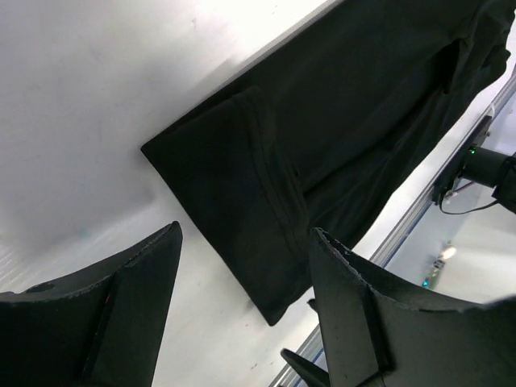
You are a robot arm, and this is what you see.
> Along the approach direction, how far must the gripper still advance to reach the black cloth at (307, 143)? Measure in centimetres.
Something like 9.0 centimetres.
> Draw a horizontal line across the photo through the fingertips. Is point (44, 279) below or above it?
In the photo, point (44, 279) is below the fingertips.
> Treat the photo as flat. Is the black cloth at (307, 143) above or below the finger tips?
In the photo, the black cloth at (307, 143) is above the finger tips.
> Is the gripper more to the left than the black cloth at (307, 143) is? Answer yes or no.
yes
